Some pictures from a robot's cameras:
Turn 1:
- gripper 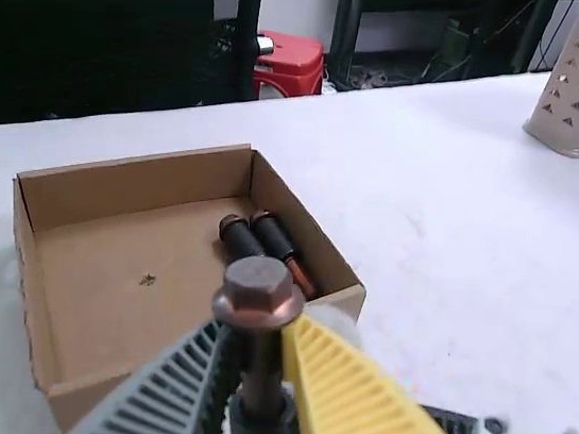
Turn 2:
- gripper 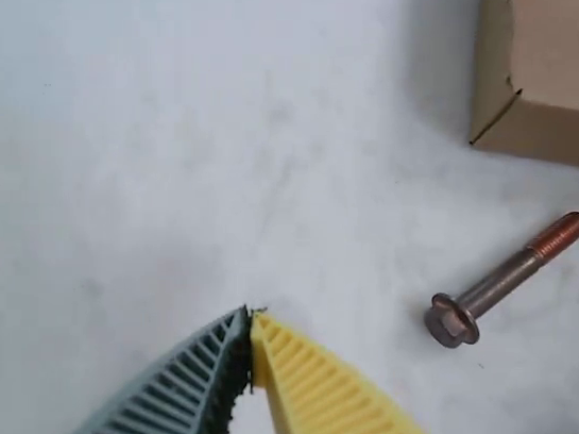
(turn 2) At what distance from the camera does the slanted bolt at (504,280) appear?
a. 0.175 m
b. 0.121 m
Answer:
a
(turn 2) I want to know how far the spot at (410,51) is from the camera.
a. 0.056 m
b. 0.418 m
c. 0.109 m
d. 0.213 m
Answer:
d
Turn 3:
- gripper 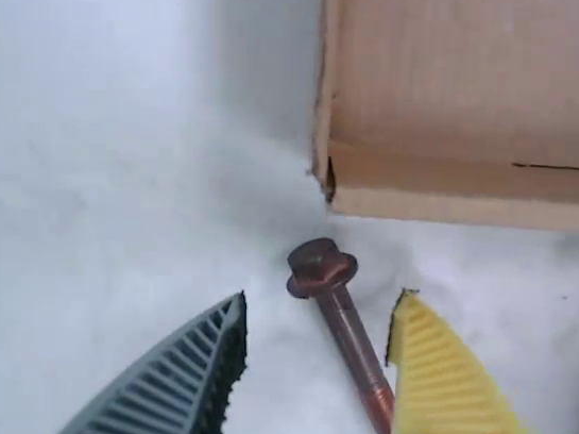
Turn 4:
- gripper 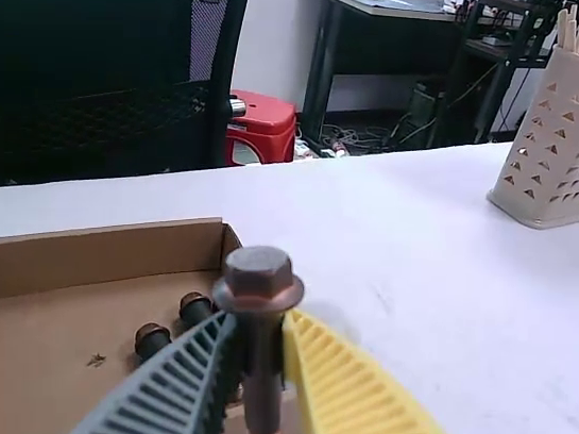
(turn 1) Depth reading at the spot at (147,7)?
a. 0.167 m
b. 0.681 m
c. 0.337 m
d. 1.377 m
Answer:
b
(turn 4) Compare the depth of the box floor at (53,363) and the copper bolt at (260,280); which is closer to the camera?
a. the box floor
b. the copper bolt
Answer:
b
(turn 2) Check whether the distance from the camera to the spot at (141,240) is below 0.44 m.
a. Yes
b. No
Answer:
a
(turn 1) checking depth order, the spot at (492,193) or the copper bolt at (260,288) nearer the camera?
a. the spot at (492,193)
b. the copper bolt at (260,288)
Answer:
b
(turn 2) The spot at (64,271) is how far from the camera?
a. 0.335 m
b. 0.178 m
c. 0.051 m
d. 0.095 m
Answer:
b
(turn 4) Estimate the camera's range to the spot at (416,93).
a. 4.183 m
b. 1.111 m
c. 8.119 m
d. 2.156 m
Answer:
d
